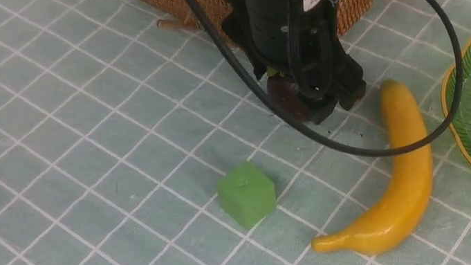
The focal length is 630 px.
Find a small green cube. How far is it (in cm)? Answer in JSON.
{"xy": [247, 196], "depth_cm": 50.3}
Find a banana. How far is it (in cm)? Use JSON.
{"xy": [382, 227], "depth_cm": 48.2}
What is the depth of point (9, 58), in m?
0.66
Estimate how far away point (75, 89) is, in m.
0.63
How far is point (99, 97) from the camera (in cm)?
61.9
